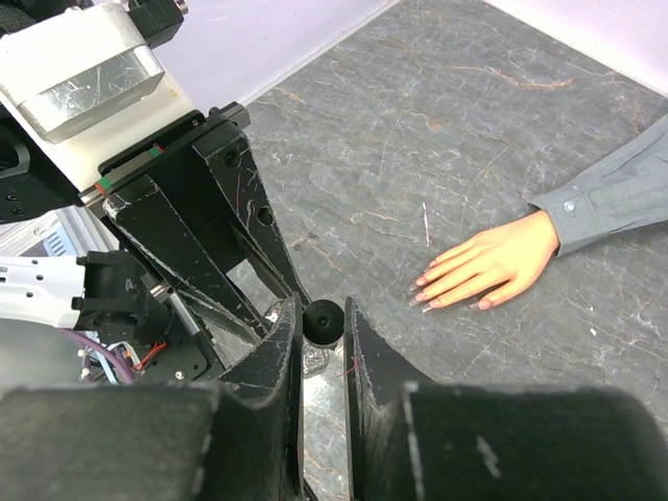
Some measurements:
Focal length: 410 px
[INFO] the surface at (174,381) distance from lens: 19.5 in
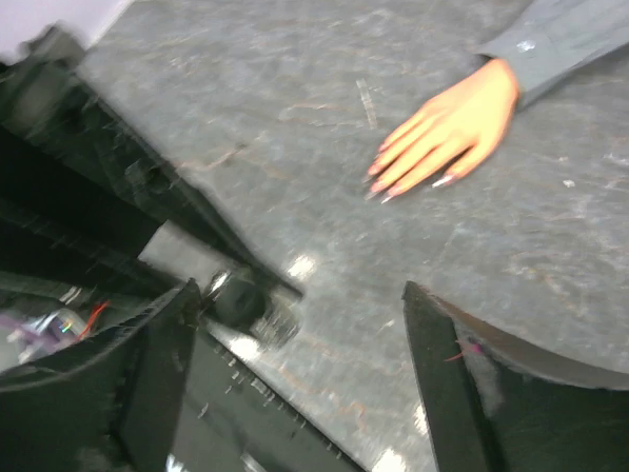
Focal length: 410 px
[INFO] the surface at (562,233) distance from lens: 16.3 in
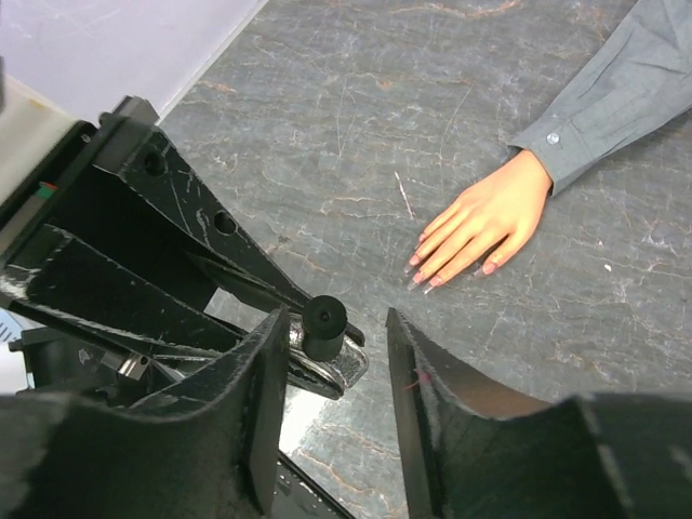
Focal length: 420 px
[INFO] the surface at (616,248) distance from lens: 17.3 in
